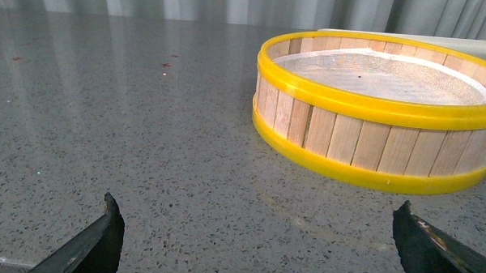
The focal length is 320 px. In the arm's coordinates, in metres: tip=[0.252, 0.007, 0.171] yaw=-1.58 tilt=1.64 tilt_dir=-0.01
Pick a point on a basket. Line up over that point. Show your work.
Basket: at (402, 142)
Spot straight below the gripper: below the image
Offset right in the image ≈ 0.107 m
Offset up in the image ≈ 0.110 m
Image right, in the arm's axes = (cos(yaw), sin(yaw)) = (cos(-1.58), sin(-1.58)) = (-0.009, -1.000)
Image up, in the arm's axes = (-sin(yaw), cos(yaw)) = (1.000, -0.009)
Move = offset right × image right + offset up × image up = 0.107 × (-0.009, -1.000) + 0.110 × (1.000, -0.009) = (0.109, -0.108) m
Goal = tip + move = (0.252, 0.007) + (0.109, -0.108) = (0.361, -0.101) m
Distance to move = √(0.109² + (-0.108)²) = 0.153 m
Already lined up (within 0.02 m)? 0.153 ≥ 0.02, so no
